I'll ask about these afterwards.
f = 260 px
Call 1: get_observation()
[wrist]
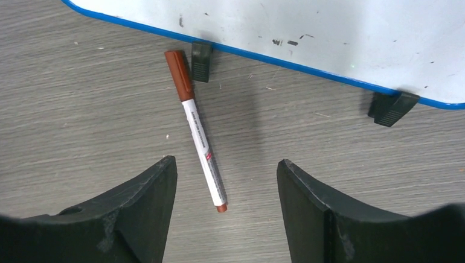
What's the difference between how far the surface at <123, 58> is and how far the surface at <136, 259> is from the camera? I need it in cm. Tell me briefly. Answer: Estimated 13 centimeters.
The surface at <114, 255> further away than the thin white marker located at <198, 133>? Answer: no
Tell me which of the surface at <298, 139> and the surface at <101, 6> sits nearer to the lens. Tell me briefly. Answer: Going with the surface at <101, 6>.
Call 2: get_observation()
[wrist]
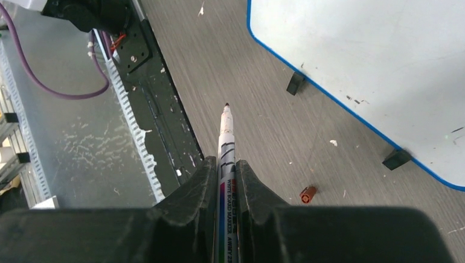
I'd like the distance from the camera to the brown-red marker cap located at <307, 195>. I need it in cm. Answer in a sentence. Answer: The brown-red marker cap located at <307, 195> sits about 31 centimeters away.
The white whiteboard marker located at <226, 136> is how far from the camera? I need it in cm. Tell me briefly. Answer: Around 16 centimeters.
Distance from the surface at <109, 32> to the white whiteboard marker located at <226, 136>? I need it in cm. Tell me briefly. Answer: About 41 centimeters.
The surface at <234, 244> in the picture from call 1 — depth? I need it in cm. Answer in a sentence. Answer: It's about 24 centimeters away.
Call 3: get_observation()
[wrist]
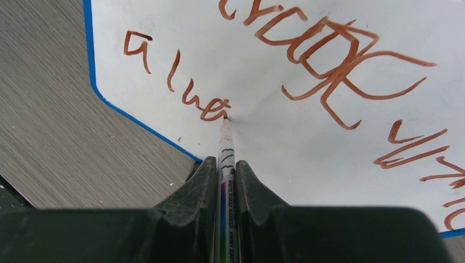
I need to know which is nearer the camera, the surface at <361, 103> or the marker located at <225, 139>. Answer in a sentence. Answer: Pretty sure it's the surface at <361, 103>.
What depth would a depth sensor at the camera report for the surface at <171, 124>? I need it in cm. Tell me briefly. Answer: Maybe 22 centimeters.
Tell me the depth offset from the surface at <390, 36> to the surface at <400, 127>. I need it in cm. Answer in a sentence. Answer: The gap is 3 centimeters.
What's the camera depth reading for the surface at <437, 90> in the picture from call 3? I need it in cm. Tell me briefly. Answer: 12 centimeters.
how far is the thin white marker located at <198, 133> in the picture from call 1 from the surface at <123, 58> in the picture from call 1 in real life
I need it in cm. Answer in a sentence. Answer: I'd say 9 centimeters.
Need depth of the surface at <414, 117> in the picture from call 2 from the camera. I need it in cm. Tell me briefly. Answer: Maybe 24 centimeters.
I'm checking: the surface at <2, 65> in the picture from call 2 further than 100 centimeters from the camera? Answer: no
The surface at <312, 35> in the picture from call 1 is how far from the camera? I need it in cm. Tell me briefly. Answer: 16 centimeters from the camera.
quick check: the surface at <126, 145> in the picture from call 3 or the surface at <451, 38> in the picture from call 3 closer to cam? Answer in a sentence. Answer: The surface at <451, 38> in the picture from call 3 is in front.
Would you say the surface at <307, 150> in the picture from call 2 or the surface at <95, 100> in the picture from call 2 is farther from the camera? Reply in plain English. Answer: Looks like the surface at <95, 100> in the picture from call 2.
